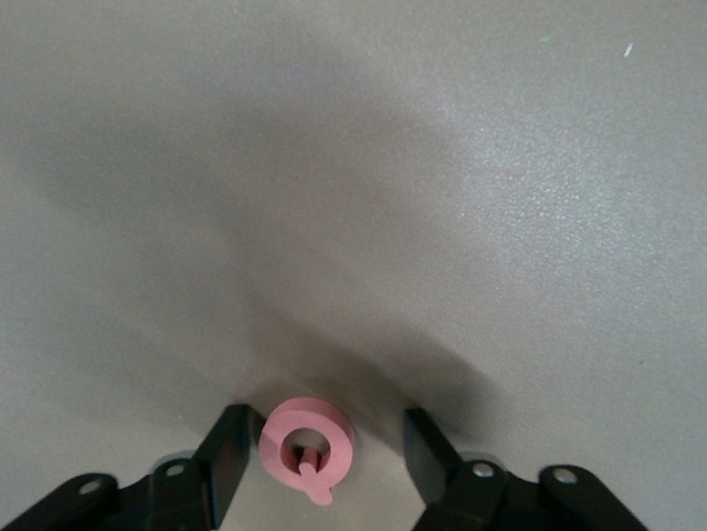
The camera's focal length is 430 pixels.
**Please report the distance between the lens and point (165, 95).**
0.126m

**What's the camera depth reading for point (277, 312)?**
0.141m

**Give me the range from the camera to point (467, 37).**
0.117m

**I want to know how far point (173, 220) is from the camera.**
0.135m

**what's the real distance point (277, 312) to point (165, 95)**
0.074m

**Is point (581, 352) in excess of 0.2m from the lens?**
no

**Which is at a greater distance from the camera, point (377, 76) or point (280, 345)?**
point (280, 345)

